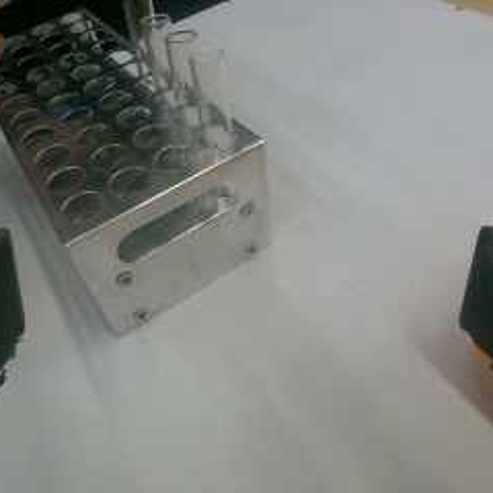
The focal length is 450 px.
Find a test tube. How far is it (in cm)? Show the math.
Location: (208, 60)
Edges: (205, 50), (219, 148)
Span in the image = √((219 - 205)² + (148 - 50)²) = 99 px
True span ≈ 4.3 cm
Depth = focal length × true span / span in the image = 450 × 4.3 / 99 = 19.5 cm
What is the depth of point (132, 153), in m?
0.215
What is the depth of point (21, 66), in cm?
30.1
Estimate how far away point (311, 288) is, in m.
0.236
